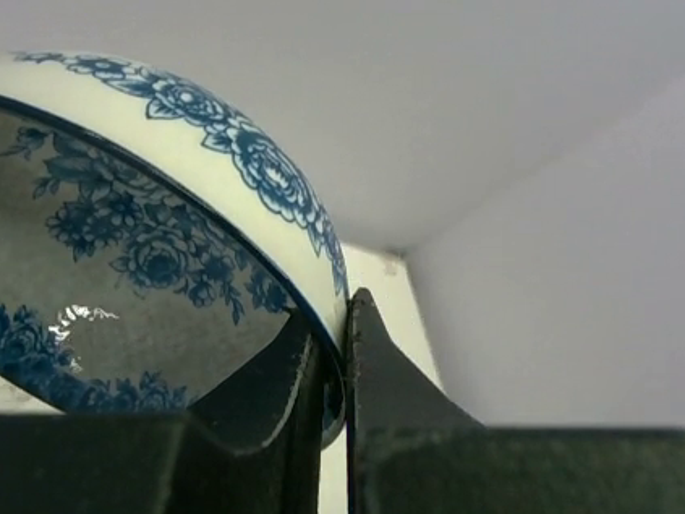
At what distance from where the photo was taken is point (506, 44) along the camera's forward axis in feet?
2.28

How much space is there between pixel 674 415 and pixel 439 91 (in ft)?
1.60

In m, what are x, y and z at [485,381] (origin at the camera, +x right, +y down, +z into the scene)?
(0.213, 0.185, 0.943)

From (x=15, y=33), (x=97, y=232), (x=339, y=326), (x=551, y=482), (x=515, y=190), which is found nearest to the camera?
(x=551, y=482)

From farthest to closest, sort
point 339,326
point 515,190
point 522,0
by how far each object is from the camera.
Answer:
point 515,190 > point 522,0 > point 339,326

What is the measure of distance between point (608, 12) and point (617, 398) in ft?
1.57

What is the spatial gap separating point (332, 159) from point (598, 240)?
38.2 centimetres

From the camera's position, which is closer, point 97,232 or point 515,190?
point 97,232

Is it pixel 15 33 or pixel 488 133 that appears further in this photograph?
pixel 488 133

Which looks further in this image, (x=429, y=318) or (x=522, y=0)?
(x=429, y=318)

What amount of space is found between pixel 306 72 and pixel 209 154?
0.59 metres

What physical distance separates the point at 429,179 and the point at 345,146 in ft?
0.54

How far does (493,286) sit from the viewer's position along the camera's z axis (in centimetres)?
95.7

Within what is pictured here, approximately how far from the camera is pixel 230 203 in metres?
0.10

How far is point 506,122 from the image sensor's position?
2.719ft

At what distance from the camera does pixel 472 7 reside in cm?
63.6

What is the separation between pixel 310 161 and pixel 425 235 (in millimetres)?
314

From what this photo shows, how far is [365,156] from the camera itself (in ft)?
2.70

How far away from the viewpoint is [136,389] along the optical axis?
171 mm

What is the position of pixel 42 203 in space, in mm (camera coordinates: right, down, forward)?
(-74, -13, 159)

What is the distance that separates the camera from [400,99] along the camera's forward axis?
741 millimetres

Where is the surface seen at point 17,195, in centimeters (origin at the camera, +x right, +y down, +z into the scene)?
(-7.9, -1.5, 15.5)

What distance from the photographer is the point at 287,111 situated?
71.6cm
